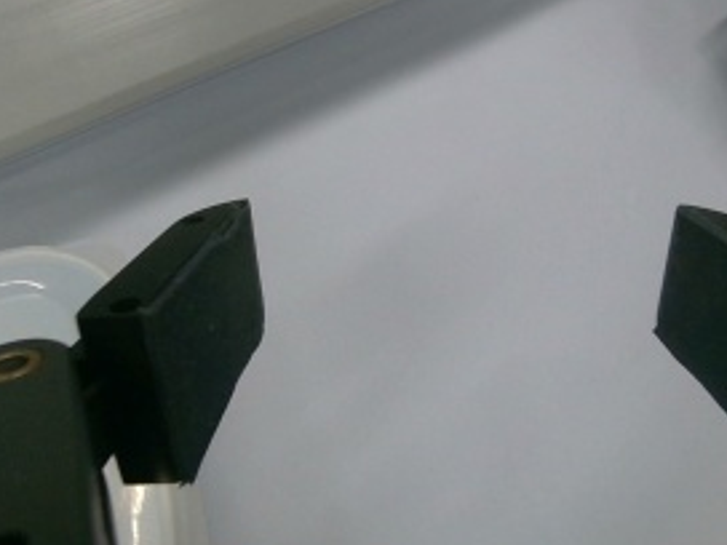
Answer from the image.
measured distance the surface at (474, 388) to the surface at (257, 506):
8.6 cm
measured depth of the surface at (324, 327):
22.6 cm
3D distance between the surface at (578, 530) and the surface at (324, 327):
11.6 cm
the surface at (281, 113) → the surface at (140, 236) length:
8.5 cm
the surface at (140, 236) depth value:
23.9 cm
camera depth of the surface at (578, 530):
19.7 cm
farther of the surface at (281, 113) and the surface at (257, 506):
the surface at (281, 113)
